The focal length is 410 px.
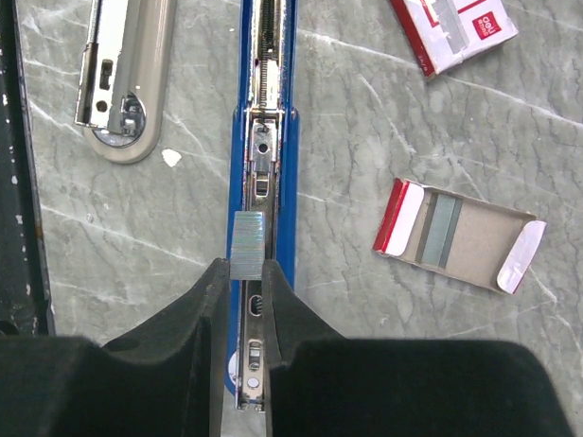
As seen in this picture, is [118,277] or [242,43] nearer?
[242,43]

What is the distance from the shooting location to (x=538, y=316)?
21.9 cm

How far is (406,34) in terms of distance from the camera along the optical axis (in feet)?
0.653

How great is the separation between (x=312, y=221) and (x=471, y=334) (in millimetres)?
102

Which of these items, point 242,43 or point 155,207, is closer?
point 242,43

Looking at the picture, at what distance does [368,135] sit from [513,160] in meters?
0.072

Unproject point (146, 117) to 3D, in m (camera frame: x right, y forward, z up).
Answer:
(-0.070, 0.194, 0.049)

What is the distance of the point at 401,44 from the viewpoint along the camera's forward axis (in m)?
0.201

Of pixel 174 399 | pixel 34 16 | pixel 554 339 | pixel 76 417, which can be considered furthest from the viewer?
pixel 554 339

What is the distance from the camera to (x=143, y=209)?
0.208m

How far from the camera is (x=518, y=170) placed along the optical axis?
0.210 metres

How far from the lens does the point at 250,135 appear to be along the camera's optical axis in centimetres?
17.9

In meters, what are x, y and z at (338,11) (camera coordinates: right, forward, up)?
(0.022, 0.198, 0.099)

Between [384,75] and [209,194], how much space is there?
104 mm

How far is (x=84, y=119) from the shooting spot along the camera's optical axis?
16.7 centimetres

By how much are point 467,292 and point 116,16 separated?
0.692ft

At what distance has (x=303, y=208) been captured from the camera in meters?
0.210

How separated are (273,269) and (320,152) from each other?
9.3 centimetres

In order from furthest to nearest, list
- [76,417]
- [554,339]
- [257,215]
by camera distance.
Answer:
[554,339], [257,215], [76,417]

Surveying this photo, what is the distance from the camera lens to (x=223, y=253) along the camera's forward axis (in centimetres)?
21.2

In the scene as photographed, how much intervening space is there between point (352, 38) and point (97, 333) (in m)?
0.202

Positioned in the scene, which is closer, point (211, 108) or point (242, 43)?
point (242, 43)

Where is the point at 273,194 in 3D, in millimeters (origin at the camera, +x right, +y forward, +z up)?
(-9, 184, 11)
